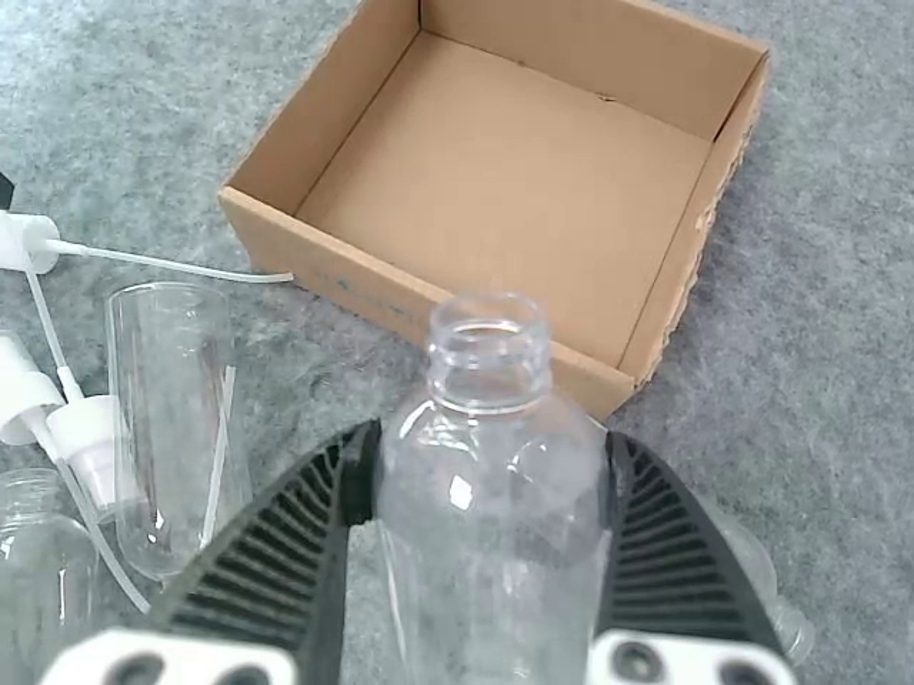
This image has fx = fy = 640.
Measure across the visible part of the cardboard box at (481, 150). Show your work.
Real span ≈ 16.4 cm
Edges: (306, 80), (704, 240)
Span in the image = sqrt((704 - 306)^2 + (240 - 80)^2) = 429 px
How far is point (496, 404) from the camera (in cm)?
13.8
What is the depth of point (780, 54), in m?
0.34
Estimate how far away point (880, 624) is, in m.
0.22
